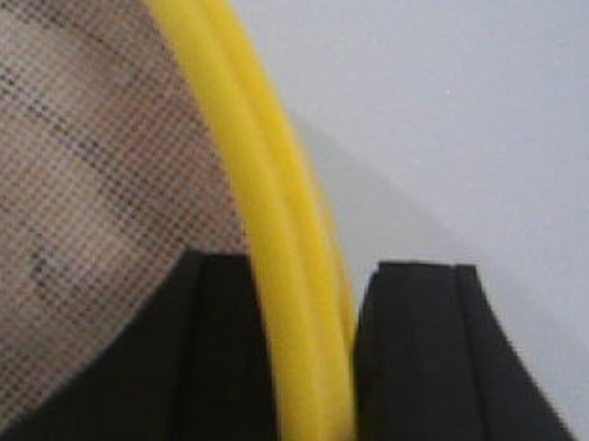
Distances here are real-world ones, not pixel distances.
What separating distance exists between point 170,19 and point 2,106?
0.224ft

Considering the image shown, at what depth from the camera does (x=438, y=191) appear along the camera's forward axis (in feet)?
0.78

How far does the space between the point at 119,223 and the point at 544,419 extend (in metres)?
0.08

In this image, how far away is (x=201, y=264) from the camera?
11.1 cm

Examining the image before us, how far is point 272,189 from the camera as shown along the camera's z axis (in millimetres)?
90

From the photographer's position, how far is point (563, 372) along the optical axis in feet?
0.75

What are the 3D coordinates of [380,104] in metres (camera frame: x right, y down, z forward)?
(0.023, -0.031, 0.242)

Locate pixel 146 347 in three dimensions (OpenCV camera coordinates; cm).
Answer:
(-1.4, 1.2, 9.3)

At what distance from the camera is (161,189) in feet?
0.48

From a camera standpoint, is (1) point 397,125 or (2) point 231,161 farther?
(1) point 397,125

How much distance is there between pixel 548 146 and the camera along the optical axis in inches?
9.39

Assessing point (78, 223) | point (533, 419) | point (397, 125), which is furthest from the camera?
point (397, 125)

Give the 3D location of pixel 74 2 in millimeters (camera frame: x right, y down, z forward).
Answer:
(-36, -36, 150)

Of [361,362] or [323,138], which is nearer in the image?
[361,362]

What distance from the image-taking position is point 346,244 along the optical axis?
0.24 m

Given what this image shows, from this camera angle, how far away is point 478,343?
9.9 centimetres

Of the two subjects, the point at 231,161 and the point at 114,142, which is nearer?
the point at 231,161

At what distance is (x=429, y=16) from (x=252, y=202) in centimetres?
17.0

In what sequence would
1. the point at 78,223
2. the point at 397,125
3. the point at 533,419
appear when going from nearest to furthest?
the point at 533,419
the point at 78,223
the point at 397,125

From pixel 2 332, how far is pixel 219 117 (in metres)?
0.07

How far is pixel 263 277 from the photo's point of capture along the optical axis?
0.299ft

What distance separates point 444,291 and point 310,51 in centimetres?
14.7

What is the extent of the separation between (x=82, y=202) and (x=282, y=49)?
11.1 cm
